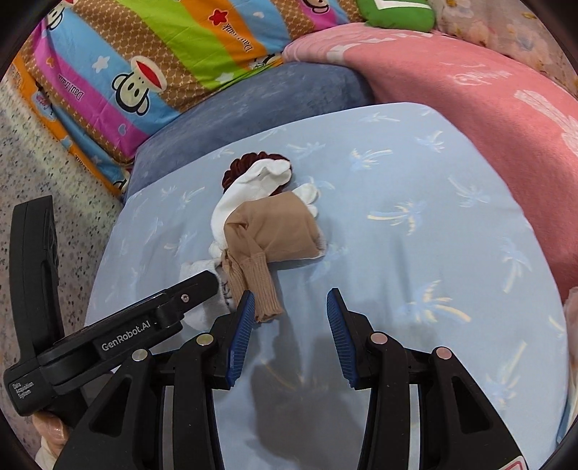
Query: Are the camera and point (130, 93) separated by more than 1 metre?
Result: no
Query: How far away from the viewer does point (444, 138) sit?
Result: around 21.3 centimetres
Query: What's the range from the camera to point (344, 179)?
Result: around 22.5 centimetres
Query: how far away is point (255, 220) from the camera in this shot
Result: around 18.0 centimetres
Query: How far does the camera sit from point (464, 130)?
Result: around 25.9 centimetres
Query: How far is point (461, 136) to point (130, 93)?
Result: around 89.1 centimetres
